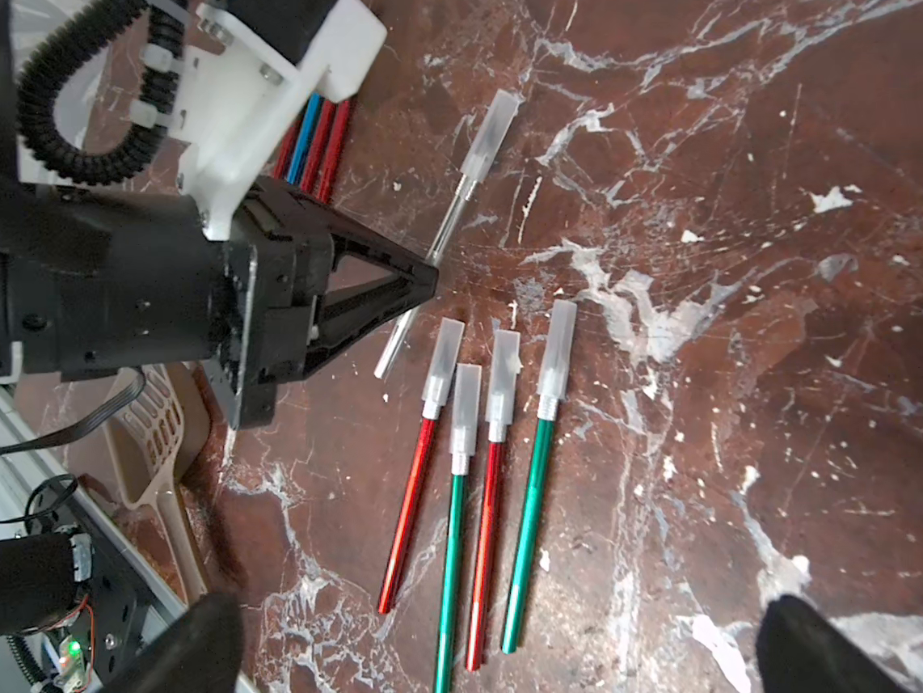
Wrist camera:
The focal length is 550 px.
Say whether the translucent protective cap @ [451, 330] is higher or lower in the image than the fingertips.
Higher.

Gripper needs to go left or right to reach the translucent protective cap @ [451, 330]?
Left.

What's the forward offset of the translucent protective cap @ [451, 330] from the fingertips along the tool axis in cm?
17.8 centimeters.

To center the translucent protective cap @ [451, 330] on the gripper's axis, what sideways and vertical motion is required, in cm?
2.4 centimeters to the left, 4.6 centimeters down.

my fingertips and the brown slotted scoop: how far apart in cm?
41.0 centimeters.

